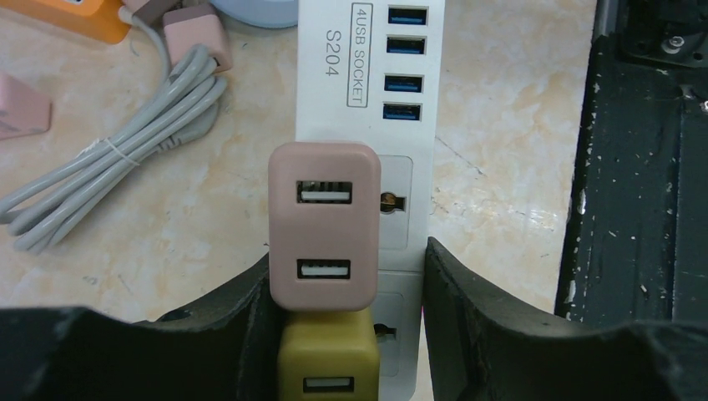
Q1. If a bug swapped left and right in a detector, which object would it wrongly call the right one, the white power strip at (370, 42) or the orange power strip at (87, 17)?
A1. the orange power strip

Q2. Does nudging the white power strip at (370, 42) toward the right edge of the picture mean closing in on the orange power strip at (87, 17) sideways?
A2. no

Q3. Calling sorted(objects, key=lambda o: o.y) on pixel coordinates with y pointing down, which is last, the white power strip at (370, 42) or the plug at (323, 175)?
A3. the plug

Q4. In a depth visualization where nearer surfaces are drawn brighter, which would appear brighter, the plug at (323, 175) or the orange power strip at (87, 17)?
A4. the plug

